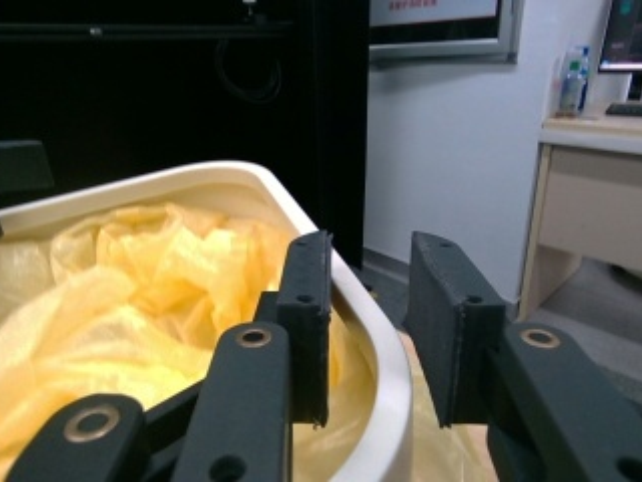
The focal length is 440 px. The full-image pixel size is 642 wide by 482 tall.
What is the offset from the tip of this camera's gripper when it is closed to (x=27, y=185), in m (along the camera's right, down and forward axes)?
(-0.167, -0.038, 0.121)

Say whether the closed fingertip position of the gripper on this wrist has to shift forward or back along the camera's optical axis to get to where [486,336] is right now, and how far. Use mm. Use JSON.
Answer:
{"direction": "back", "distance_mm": 38}

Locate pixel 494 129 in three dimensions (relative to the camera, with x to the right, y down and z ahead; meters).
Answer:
(0.582, -0.373, 1.441)

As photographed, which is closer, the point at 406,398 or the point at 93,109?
the point at 406,398

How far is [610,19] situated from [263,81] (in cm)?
121.6

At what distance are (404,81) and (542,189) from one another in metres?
0.643

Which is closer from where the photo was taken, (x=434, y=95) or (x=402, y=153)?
(x=434, y=95)

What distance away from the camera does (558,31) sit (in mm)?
1240

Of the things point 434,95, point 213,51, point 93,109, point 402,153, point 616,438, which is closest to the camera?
point 616,438

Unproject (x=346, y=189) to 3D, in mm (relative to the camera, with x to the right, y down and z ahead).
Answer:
(98, -197, 1679)

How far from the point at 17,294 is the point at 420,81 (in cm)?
161.5

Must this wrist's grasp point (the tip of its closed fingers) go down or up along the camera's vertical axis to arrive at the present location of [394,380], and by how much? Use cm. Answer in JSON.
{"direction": "down", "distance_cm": 1.8}

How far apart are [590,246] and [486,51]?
0.704 metres

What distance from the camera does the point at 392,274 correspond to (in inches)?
78.49

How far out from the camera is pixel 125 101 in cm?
126.6

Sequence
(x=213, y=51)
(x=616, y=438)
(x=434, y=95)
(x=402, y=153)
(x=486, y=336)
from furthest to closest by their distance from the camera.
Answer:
(x=402, y=153)
(x=434, y=95)
(x=213, y=51)
(x=486, y=336)
(x=616, y=438)

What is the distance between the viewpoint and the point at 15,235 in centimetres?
18.7

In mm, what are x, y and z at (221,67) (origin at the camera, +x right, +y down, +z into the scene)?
(-323, -567, 1425)

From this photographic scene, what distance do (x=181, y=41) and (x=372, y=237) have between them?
45.23 inches

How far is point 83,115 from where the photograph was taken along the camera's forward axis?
1204 mm

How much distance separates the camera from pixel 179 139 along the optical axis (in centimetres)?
141.7

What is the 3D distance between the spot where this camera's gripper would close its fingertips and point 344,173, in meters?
1.564

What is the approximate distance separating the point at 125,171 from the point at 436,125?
1.079m

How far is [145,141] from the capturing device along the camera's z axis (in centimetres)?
134.7

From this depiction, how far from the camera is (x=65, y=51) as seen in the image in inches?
44.25

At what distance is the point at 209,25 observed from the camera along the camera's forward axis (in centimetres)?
135.3

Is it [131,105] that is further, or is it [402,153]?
[402,153]
